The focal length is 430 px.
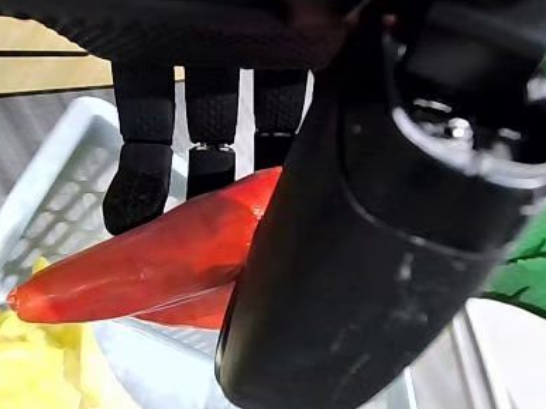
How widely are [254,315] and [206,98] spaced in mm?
89

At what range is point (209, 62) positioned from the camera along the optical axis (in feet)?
0.266

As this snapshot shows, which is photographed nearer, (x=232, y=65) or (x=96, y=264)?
(x=232, y=65)

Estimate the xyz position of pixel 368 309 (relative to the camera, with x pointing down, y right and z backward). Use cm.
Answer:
(1.6, 1.5, -6.8)

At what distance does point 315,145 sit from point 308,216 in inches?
0.42

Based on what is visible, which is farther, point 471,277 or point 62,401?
point 62,401

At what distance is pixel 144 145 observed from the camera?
15.0 centimetres

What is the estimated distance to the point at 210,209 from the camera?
13.3cm

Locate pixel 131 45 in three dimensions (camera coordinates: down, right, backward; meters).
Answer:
(-0.028, -0.025, -0.073)

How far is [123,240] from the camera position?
0.131m

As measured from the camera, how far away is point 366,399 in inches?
3.31

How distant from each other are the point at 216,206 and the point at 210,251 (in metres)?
0.015

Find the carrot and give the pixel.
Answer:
(154, 263)

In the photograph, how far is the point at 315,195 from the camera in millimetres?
64

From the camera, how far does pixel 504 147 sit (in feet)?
0.185

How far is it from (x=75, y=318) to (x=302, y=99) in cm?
10.0

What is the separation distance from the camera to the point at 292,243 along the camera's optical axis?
0.226 feet

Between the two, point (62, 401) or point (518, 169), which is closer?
point (518, 169)
